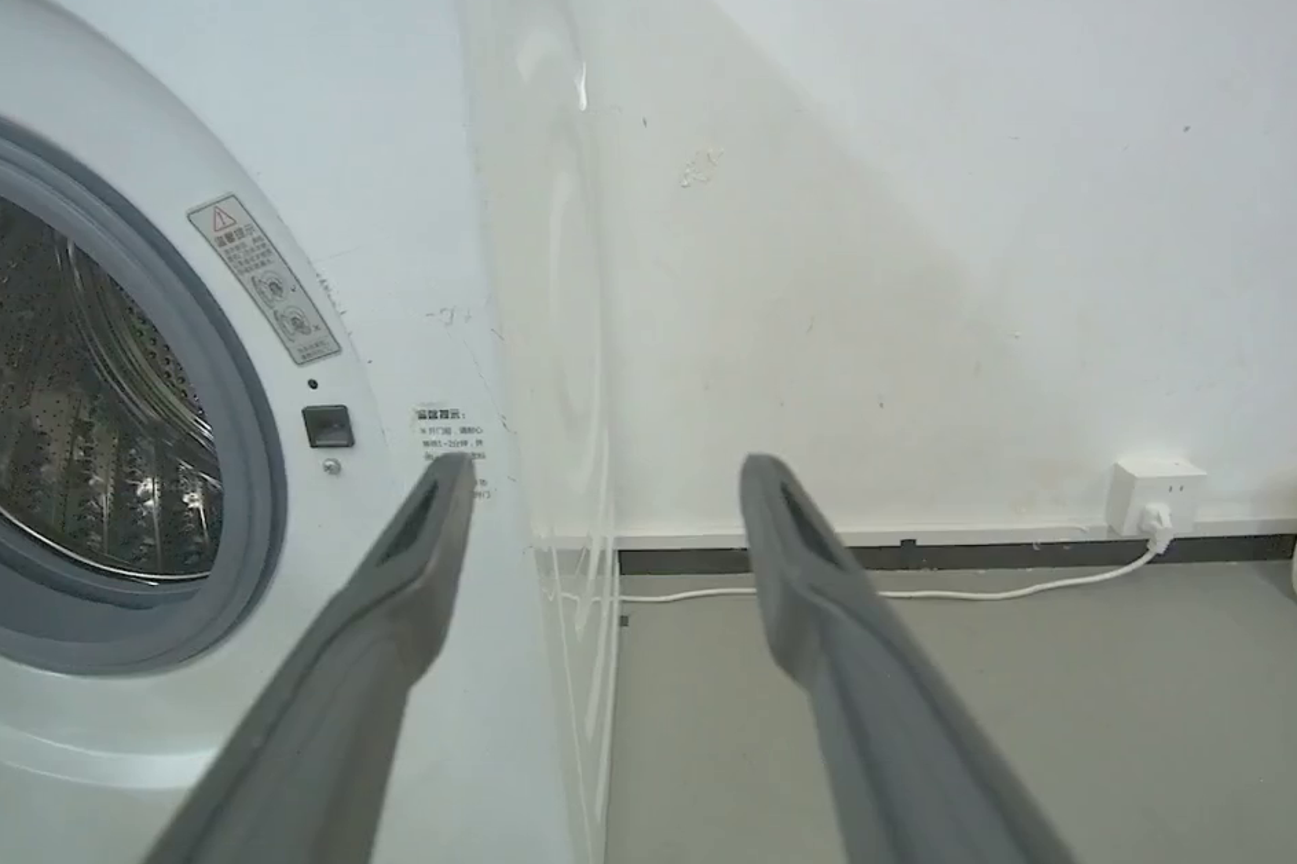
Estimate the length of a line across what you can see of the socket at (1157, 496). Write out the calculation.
Actual span ≈ 10.8 cm
Opposite edges: (1109, 496), (1198, 496)
Span in the image = 1198 - 1109 = 89 px
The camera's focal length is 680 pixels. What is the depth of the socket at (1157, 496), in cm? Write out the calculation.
Distance = focal length · actual span / span in the image = 680 · 10.8 / 89 = 82.5 cm
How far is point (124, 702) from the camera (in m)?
0.436
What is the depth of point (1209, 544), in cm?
86.7
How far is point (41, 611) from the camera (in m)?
0.447
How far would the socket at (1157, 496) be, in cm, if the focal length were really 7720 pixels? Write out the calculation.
Distance = focal length · actual span / span in the image = 7720 · 10.8 / 89 = 936.8 cm
